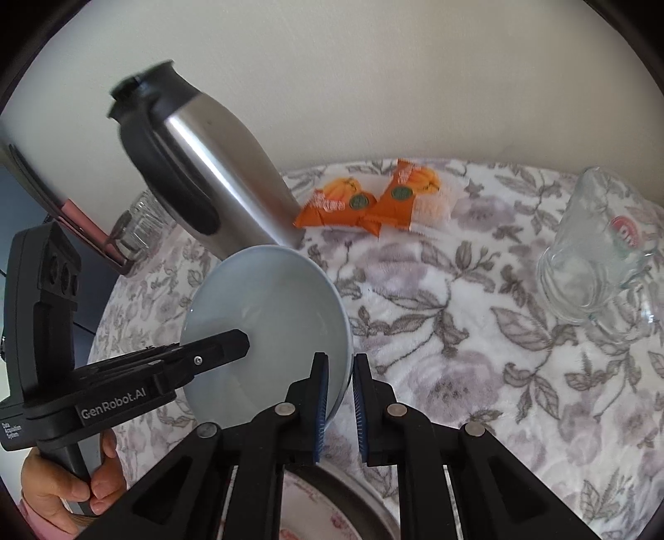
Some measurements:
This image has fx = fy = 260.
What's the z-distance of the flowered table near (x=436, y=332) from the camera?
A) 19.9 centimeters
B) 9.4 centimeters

A) 19.9 centimeters

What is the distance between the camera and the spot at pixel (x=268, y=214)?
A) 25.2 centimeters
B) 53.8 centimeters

A) 25.2 centimeters

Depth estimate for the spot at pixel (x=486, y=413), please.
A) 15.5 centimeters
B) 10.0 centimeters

A) 15.5 centimeters

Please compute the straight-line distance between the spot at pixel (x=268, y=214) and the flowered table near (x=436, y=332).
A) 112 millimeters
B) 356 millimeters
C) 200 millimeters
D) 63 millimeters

C) 200 millimeters

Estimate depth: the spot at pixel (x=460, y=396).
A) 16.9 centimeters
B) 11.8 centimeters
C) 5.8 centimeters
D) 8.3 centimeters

A) 16.9 centimeters

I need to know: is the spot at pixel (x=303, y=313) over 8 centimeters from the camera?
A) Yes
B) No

A) Yes

